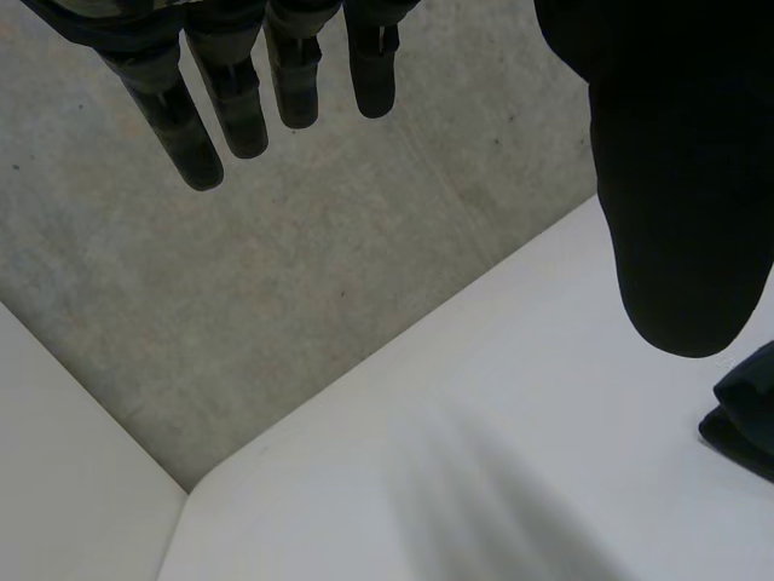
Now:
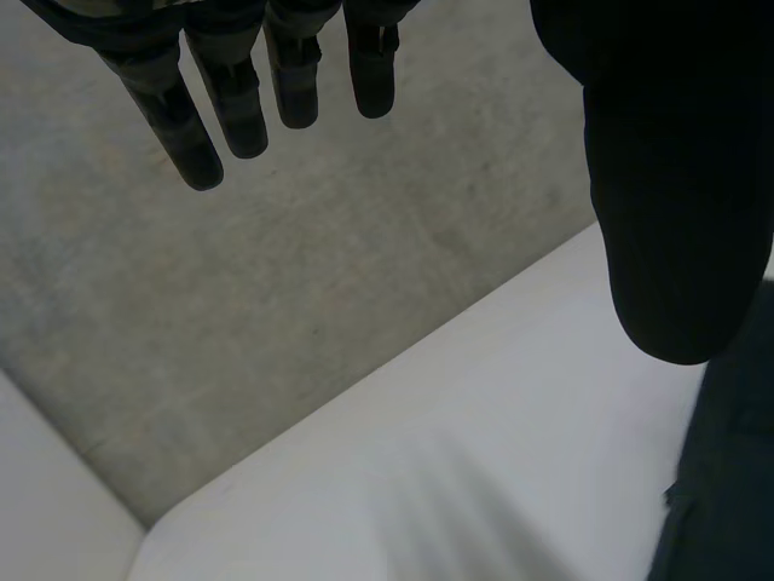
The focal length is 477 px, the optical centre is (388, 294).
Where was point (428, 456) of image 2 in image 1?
[466, 409]
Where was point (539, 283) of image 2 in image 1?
[571, 236]
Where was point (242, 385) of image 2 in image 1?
[272, 349]
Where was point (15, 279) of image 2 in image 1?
[46, 250]
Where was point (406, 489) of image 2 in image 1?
[445, 441]
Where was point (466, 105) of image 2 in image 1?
[489, 53]
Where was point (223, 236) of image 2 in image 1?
[246, 200]
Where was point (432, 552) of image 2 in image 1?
[476, 498]
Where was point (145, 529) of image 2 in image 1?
[186, 491]
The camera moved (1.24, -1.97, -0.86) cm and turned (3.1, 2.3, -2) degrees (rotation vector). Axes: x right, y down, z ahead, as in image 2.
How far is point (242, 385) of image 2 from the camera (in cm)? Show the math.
Match in image 1: (272, 349)
Lens distortion: small
With the camera's turn undone = (272, 349) rotated by (-3.1, -2.3, 2) degrees = (248, 372)
Shift in y = 372 - 385 = -13 px
Pixels from centre = 372 - 294 = 78 px
Depth = (focal length · move down - pixels from centre · move ahead) / shift = (477 · (-1.97) - 78 · (-0.86)) / (-13) = (-939.69 - (-67.08)) / (-13) = -872.61 / (-13) = 67.1 cm
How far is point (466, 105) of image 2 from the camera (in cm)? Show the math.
Match in image 1: (489, 53)
Lens distortion: small
With the camera's turn undone = (489, 53) rotated by (-3.1, -2.3, 2) degrees = (475, 89)
Shift in y = 89 - 105 = -16 px
Pixels from centre = 89 - 294 = -205 px
Depth = (focal length · move down - pixels from centre · move ahead) / shift = (477 · (-1.97) - (-205) · (-0.86)) / (-16) = (-939.69 - 176.3) / (-16) = -1115.99 / (-16) = 69.7 cm
